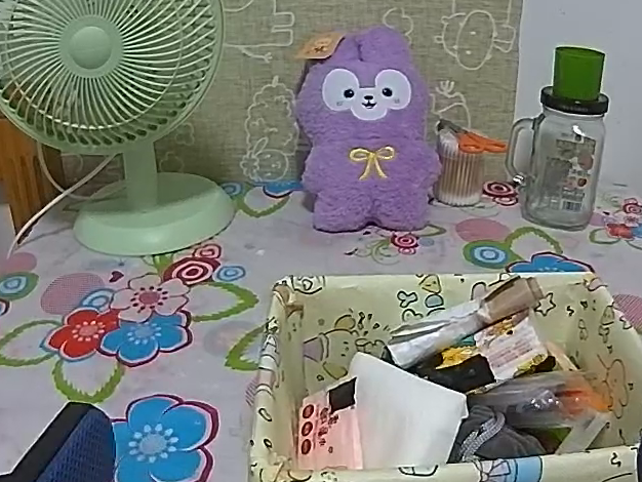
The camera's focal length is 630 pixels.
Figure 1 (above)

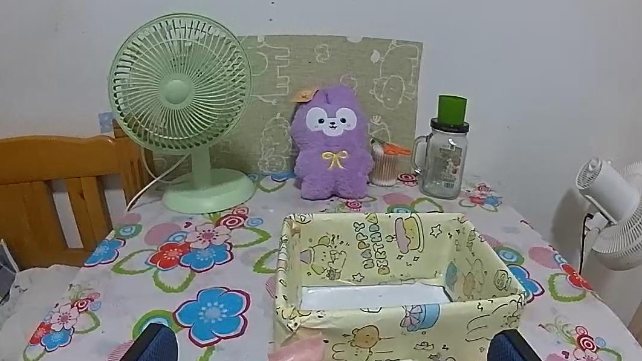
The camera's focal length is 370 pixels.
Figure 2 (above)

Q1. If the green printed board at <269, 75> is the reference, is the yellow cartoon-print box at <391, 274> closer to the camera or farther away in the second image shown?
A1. closer

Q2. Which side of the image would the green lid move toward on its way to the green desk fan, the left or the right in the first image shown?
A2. left

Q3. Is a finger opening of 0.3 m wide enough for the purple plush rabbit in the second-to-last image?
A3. yes

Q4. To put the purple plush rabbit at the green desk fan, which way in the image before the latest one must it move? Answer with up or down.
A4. up

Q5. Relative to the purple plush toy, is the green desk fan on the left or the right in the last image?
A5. left

